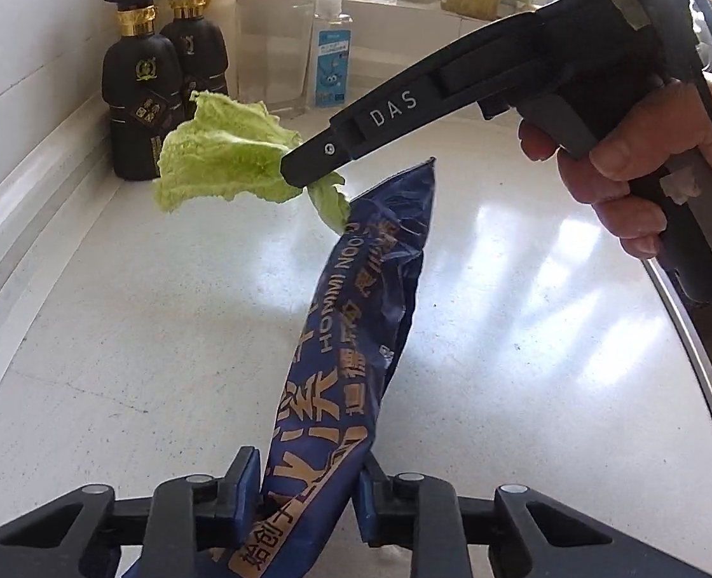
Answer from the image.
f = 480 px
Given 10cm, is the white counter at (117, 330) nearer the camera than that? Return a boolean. false
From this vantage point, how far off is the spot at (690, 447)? 20.7cm
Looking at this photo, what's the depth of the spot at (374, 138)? 14.4cm
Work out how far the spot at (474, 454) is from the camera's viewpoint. 19.8cm
